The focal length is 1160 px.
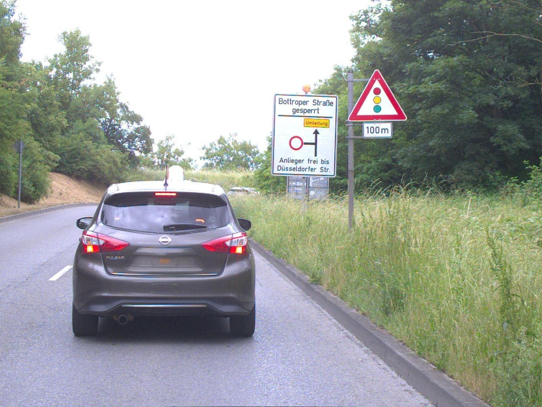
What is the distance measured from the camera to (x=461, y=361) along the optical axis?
8454mm

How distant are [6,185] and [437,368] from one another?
41.2 metres

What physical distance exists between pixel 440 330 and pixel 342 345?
197 cm

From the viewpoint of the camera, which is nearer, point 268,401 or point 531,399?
point 531,399

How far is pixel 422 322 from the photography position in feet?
32.3

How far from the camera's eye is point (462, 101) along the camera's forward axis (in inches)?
1366

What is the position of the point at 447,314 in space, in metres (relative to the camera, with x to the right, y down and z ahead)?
(1.46, 0.91, 9.63)

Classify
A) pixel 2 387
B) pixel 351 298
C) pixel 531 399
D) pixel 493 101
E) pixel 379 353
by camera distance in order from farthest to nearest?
1. pixel 493 101
2. pixel 351 298
3. pixel 379 353
4. pixel 2 387
5. pixel 531 399

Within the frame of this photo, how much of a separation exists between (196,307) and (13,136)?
31377 mm

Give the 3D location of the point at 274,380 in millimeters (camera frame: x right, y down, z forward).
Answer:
(28, 1385, 9167)

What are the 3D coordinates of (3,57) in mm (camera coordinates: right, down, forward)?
(-9743, -5275, 42084)

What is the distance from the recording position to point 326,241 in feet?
57.4

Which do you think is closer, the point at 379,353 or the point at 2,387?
the point at 2,387

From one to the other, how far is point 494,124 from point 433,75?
95.2 inches

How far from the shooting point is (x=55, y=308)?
45.4 ft

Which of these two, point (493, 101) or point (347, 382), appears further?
point (493, 101)

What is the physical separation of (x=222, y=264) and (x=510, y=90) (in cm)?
2668

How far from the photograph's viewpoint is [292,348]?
1086 cm

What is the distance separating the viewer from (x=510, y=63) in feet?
117

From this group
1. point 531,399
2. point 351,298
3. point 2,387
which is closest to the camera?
point 531,399

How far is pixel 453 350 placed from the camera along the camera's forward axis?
28.3 feet

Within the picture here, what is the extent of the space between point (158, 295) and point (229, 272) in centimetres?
70

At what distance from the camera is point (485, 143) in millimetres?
42212
